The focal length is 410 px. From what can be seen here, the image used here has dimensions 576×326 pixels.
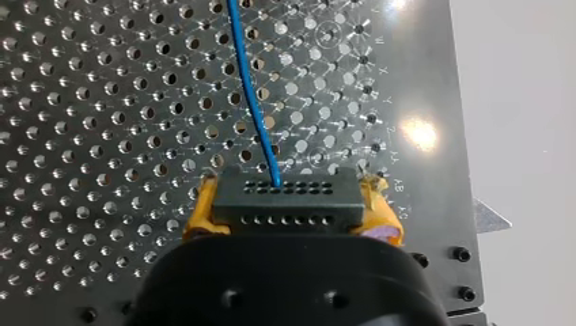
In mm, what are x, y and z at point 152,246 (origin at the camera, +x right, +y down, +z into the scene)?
(-100, 53, 300)

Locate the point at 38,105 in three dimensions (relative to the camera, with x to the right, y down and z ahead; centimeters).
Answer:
(-17.3, -4.8, 28.3)

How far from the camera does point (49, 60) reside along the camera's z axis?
0.918 ft

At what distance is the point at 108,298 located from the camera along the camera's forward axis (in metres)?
0.298

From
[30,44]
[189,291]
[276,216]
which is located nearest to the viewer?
[189,291]

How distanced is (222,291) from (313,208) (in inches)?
1.71

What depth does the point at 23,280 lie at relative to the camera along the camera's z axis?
0.297 m

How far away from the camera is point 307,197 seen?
0.376 feet

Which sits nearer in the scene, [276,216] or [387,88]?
[276,216]

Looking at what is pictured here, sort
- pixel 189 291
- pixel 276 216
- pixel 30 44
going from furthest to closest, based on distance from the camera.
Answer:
pixel 30 44
pixel 276 216
pixel 189 291

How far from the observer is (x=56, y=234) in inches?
11.60

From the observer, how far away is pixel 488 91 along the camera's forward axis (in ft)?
1.019

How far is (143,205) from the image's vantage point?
0.297 metres

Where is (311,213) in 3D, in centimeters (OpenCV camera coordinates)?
(0.6, 1.1, 11.3)

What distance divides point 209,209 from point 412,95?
218 mm

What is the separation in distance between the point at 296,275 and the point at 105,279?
0.866 feet

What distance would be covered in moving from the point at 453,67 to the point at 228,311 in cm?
27.3

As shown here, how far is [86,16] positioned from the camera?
0.281 meters

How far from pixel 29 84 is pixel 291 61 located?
0.181 m

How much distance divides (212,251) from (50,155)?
25.6 centimetres

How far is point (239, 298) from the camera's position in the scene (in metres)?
0.075

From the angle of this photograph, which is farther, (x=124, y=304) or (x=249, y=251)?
(x=124, y=304)

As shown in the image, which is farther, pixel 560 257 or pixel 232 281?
pixel 560 257
